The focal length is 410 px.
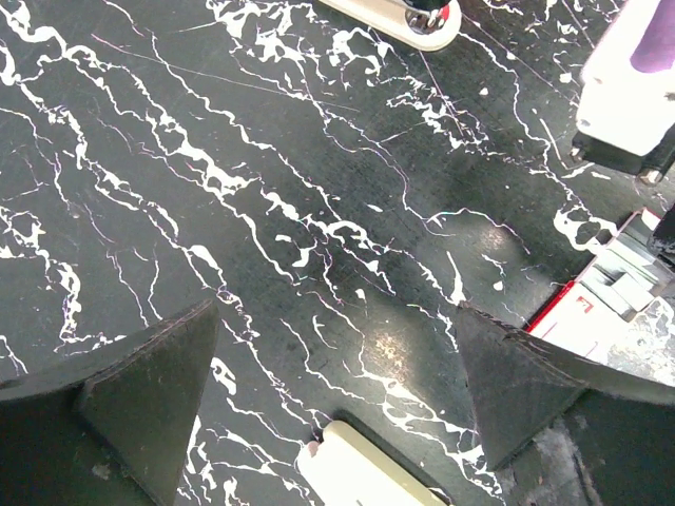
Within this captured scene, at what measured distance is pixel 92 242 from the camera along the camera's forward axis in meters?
0.332

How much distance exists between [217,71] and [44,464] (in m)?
0.299

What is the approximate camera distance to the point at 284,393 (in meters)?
0.299

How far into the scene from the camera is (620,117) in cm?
8.8

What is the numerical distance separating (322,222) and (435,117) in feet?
0.340

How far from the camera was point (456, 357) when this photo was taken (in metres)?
0.273

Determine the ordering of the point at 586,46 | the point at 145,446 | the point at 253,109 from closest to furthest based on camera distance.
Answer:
the point at 145,446 → the point at 586,46 → the point at 253,109

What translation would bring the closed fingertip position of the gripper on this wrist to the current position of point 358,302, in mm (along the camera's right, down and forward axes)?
(15, 12, 137)

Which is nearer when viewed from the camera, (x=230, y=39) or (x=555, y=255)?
(x=555, y=255)

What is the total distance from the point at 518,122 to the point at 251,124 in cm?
18.3

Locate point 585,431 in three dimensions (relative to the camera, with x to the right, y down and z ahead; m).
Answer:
(0.043, 0.030, 0.070)

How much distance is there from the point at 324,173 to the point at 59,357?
27.0 cm

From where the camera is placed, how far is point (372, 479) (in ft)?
0.842

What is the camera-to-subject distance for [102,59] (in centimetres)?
32.6

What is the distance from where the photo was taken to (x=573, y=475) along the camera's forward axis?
75mm

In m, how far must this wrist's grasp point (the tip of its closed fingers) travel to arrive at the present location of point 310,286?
0.145

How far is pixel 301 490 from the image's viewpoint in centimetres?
29.8

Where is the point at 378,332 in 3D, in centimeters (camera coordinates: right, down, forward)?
(2.7, 5.2, 28.3)

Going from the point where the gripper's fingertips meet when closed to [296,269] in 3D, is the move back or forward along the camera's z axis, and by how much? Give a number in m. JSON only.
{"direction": "forward", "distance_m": 0.146}

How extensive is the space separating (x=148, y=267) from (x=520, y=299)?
27.3 centimetres

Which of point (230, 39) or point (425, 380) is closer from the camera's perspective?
point (425, 380)

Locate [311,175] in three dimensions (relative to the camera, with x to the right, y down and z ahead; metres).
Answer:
(-0.019, -0.057, 0.291)

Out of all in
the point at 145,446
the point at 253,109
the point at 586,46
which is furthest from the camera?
the point at 253,109

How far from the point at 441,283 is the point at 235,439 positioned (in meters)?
0.192

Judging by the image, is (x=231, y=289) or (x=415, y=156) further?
(x=231, y=289)

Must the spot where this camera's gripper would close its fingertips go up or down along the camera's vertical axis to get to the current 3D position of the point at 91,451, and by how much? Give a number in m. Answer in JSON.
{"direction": "down", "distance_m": 0.016}

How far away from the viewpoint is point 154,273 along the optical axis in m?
0.320
